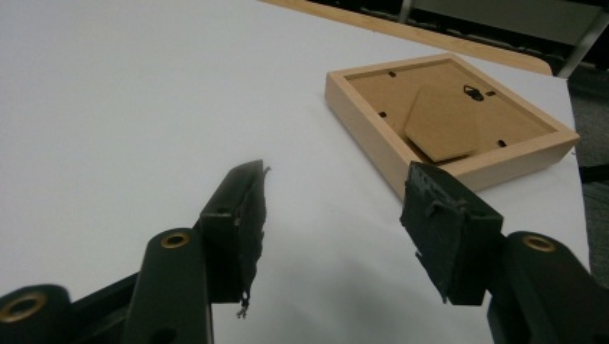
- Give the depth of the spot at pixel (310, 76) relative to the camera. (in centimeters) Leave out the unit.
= 28.6
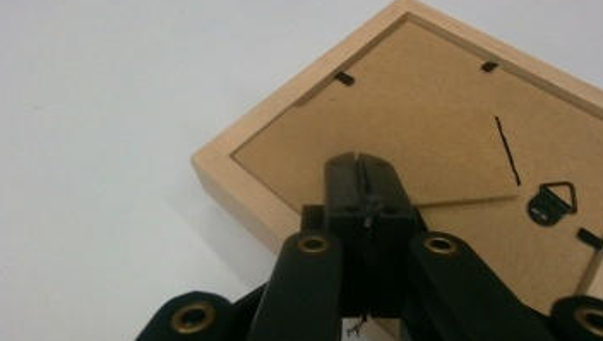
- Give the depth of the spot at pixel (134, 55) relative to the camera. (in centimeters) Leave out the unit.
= 19.0
